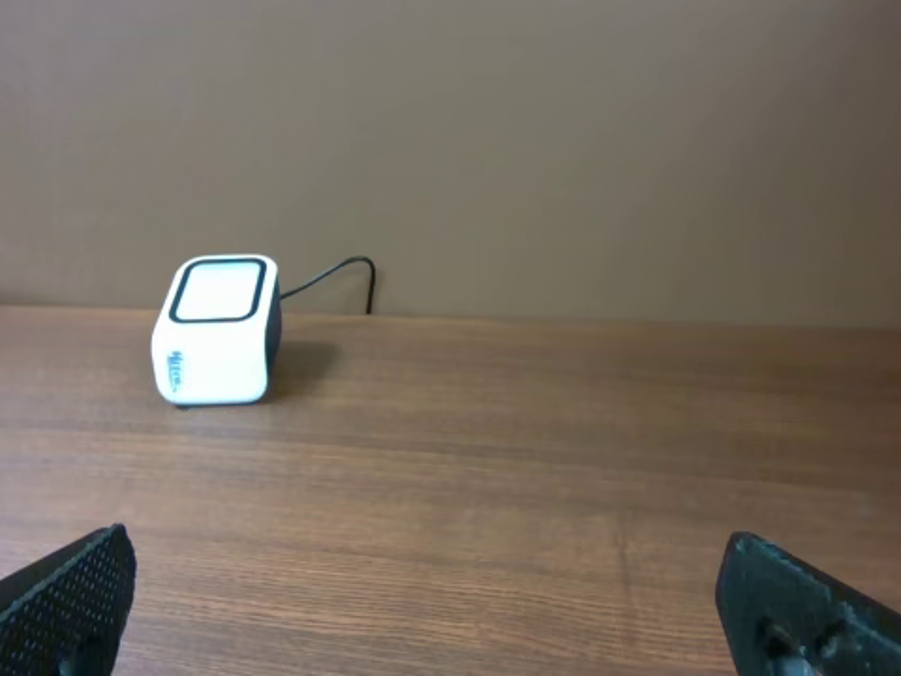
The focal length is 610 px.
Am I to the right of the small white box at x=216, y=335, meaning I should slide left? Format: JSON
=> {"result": true}
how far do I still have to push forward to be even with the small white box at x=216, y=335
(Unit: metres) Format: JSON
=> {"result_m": 0.356}
